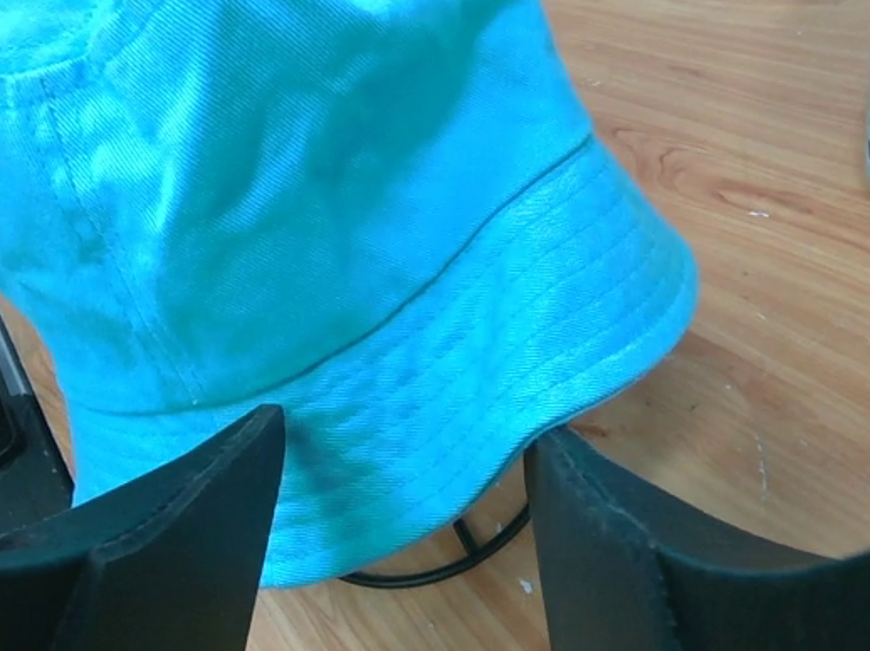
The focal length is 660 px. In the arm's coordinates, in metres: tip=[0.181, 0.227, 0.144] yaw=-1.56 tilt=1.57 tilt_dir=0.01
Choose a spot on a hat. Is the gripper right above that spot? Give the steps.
Hat: at (298, 175)
Where the gripper would land: (415, 444)
Offset right in the picture ≈ -0.009 m
Offset up in the picture ≈ 0.037 m
Picture right, in the arm's axes = (cos(yaw), sin(yaw)) = (cos(-1.56), sin(-1.56)) = (0.011, -1.000)
Picture up, in the arm's axes = (-sin(yaw), cos(yaw)) = (1.000, 0.011)
Move = offset right × picture right + offset up × picture up = -0.009 × (0.011, -1.000) + 0.037 × (1.000, 0.011) = (0.037, 0.009) m
New position = tip + move = (0.181, 0.227) + (0.037, 0.009) = (0.218, 0.236) m
Length of the move = √(0.037² + 0.009²) = 0.038 m
Lined up (within 0.02 m)? 0.038 ≥ 0.02, so no
